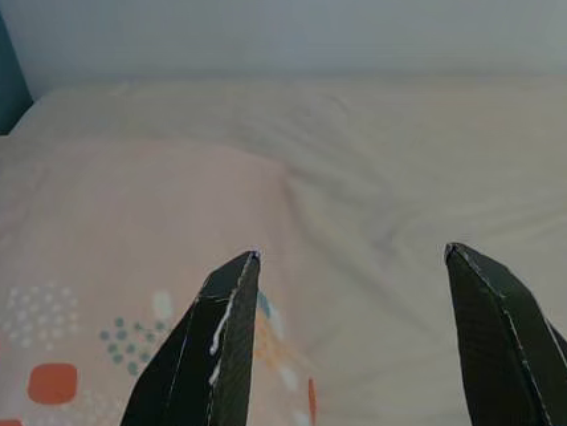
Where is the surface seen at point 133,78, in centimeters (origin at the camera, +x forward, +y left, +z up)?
(90.9, 25.1, 22.4)

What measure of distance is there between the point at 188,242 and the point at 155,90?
486 millimetres

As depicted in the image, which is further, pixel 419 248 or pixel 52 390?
pixel 419 248

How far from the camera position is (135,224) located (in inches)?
18.84

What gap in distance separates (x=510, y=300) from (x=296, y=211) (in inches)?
23.71

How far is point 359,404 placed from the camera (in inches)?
19.65

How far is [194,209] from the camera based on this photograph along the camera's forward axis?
1.684ft

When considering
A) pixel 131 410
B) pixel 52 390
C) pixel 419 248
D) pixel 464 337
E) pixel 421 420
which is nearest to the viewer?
pixel 131 410

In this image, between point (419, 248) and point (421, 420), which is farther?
point (419, 248)

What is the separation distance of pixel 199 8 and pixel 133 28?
111mm

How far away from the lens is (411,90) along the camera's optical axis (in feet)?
2.917

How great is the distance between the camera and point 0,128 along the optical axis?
80.8cm

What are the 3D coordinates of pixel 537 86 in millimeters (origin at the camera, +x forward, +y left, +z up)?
(898, -437, 216)

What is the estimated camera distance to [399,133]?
2.644 ft

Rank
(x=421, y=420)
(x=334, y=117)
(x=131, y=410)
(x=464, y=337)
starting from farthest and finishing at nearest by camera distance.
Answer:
1. (x=334, y=117)
2. (x=421, y=420)
3. (x=464, y=337)
4. (x=131, y=410)

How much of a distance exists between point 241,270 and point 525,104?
2.867 ft

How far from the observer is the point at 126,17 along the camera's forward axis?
33.25 inches

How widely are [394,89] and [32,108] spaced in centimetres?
58.0

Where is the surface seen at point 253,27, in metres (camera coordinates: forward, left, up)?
(0.861, 0.048, 0.299)

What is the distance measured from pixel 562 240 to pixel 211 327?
25.84 inches

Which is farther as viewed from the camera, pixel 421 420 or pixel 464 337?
pixel 421 420

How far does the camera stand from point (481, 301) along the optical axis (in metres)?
0.094

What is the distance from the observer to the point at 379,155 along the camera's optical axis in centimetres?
77.0
